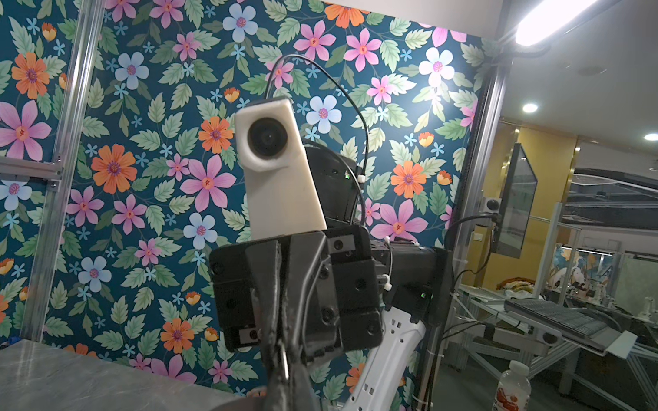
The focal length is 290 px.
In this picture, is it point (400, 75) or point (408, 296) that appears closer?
point (408, 296)

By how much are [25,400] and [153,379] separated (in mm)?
227

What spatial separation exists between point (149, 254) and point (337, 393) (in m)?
0.599

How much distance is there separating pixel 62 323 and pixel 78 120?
1.656ft

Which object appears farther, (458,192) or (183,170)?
(458,192)

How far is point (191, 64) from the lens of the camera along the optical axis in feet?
2.364

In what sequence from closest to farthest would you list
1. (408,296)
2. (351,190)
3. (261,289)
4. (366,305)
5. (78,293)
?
(261,289), (366,305), (351,190), (408,296), (78,293)

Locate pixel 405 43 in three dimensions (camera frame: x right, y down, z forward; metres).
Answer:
(0.185, -0.381, 0.780)

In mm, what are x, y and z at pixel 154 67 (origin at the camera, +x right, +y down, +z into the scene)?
(-451, -334, 711)

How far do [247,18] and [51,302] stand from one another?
34.07 inches

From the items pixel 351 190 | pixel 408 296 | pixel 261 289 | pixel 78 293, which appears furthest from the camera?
pixel 78 293

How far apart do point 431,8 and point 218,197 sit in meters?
0.791

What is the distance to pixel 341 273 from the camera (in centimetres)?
19.4

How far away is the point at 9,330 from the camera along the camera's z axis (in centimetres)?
60.3

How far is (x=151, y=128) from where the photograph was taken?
0.709 metres

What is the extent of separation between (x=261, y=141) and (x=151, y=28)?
0.791m

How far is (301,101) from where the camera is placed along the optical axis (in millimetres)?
749

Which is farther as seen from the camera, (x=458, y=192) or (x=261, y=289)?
(x=458, y=192)

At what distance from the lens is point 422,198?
0.783 m

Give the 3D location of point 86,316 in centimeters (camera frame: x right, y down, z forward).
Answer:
(-64.3, 27.6, 68.6)

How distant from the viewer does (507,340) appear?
0.750m

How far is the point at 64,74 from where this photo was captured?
0.649 metres

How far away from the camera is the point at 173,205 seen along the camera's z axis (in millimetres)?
715
